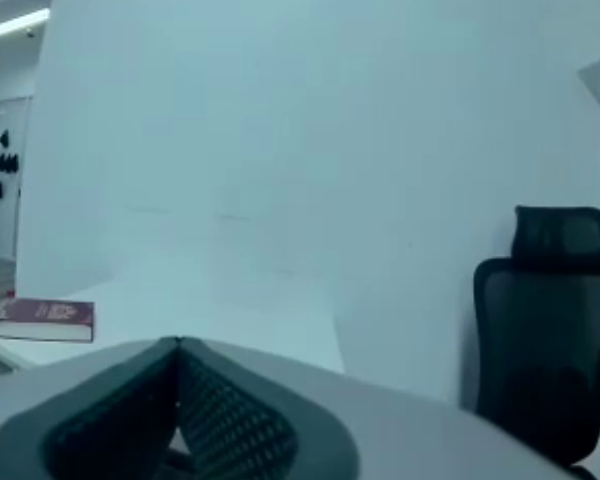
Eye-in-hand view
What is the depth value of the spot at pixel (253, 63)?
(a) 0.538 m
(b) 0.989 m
b
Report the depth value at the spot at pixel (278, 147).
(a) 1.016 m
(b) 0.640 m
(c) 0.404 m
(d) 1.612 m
a
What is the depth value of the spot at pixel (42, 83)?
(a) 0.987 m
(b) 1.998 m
a
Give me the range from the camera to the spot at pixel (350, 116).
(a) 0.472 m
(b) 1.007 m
b
